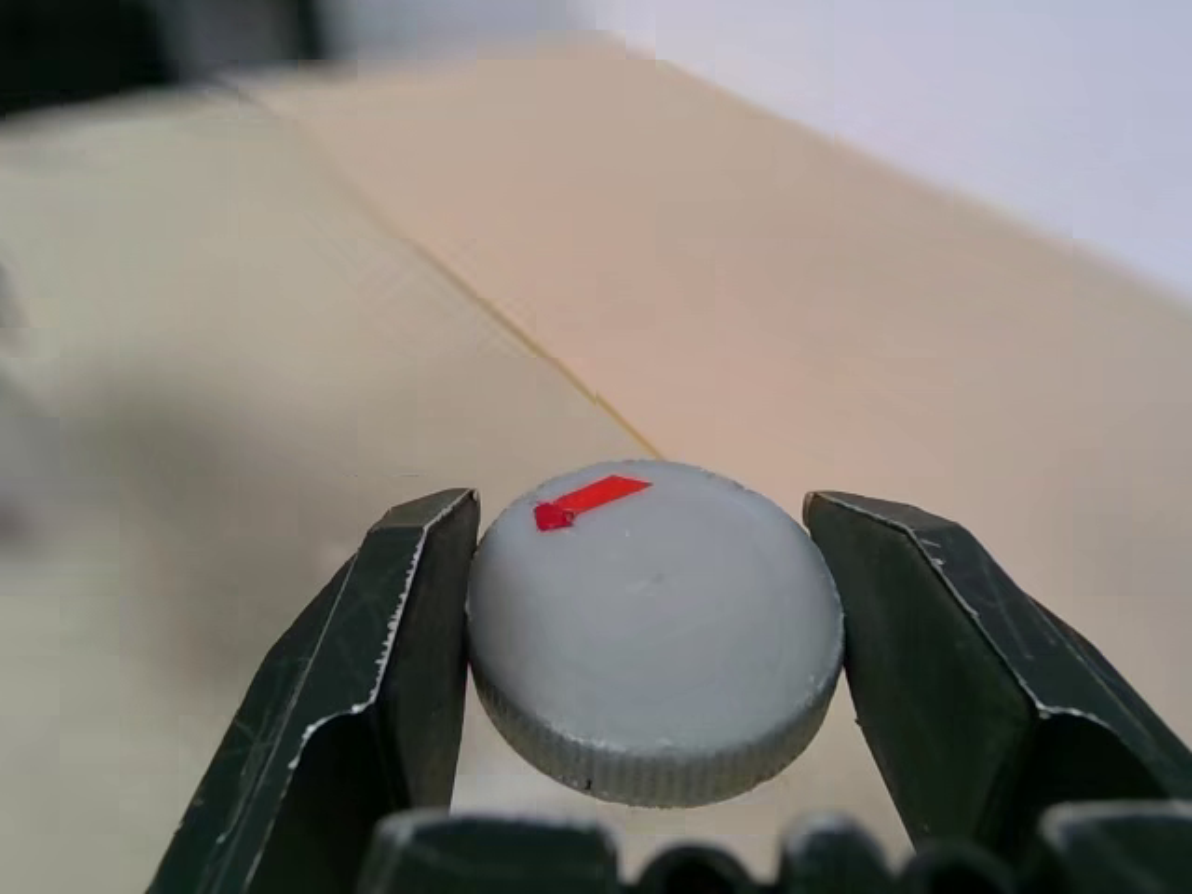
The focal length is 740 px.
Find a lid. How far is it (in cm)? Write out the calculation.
Position in the image: (650, 630)
Edges: (468, 634), (842, 634)
Size in the image = 842 − 468 = 374 px
True size ≈ 4.3 cm
Distance from the camera = focal length × true size / size in the image = 740 × 4.3 / 374 = 8.5 cm
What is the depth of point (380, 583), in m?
0.069
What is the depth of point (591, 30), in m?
0.817
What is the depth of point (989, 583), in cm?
6.7
